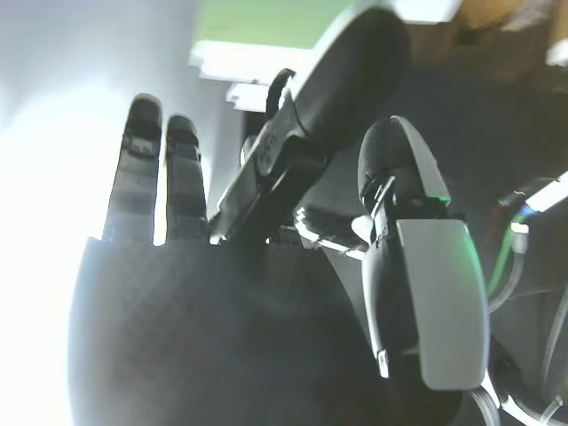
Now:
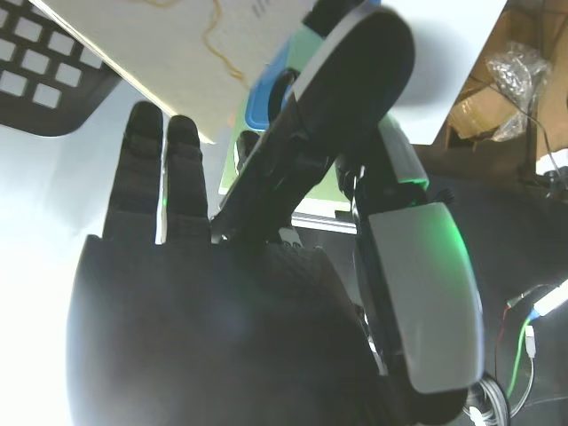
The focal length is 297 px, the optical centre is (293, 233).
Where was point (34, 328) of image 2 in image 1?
out of view
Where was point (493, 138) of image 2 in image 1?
[506, 26]
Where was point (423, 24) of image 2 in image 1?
out of view
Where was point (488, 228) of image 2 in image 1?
[492, 128]
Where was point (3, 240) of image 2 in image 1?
out of view
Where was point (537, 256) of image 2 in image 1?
[538, 157]
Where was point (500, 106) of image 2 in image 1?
out of view
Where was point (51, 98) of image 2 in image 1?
out of view
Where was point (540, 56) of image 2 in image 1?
out of view
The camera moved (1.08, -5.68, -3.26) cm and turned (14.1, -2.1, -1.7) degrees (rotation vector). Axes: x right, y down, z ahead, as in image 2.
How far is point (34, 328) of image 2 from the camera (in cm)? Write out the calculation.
Match in image 1: out of view, so can't triangulate
Depth ≈ 30.9 cm
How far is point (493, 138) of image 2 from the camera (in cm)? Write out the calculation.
Match in image 1: (506, 26)
Lens distortion: too large to triangulate
Depth ≈ 94.0 cm
